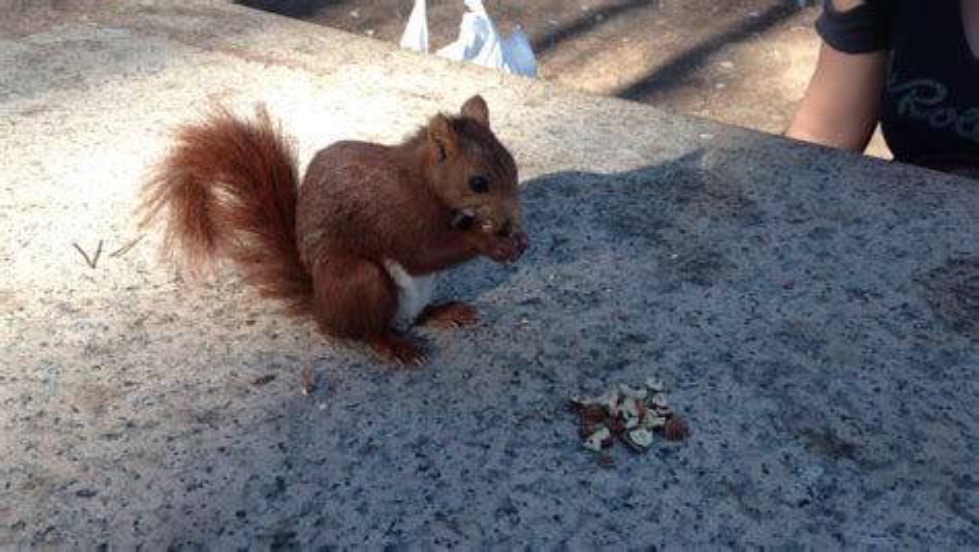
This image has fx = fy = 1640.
**checking depth order, the spot at pixel (40, 216) or the pile of hazelnut nearer the camera? Answer in a sentence.**
The pile of hazelnut is closer.

**the camera and the red squirrel more than 22 inches apart? (yes/no)**
Yes

**At what distance from the camera does the spot at pixel (294, 244) appear? Measure in inches. Answer in a sentence.**
I'd say 38.2 inches.

